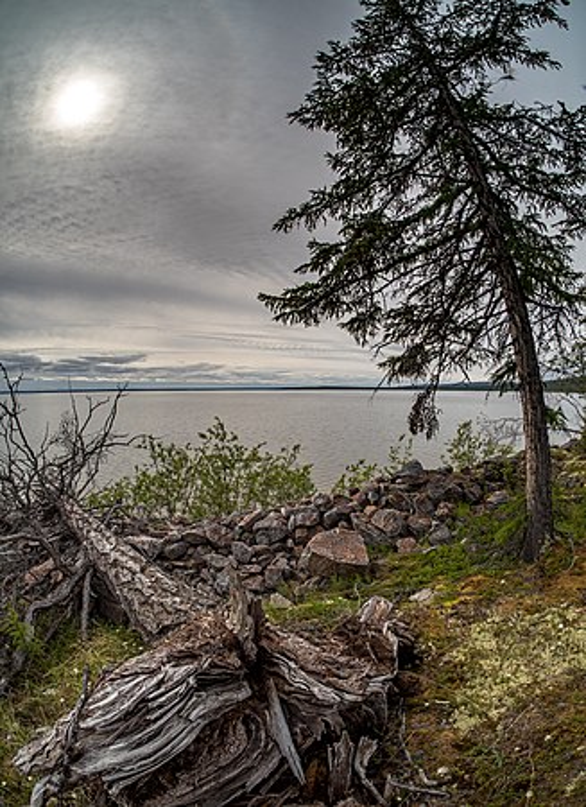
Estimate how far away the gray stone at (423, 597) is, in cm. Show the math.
Edges: (410, 601), (433, 590)
Actual span: about 25.2 cm
Span in pixels = sqrt((433 - 410)^2 + (601 - 590)^2) = 25 px
Focal length: about 590 px
Depth = focal length * actual span / span in pixels = 590 * 25.2 / 25 = 594.7 cm
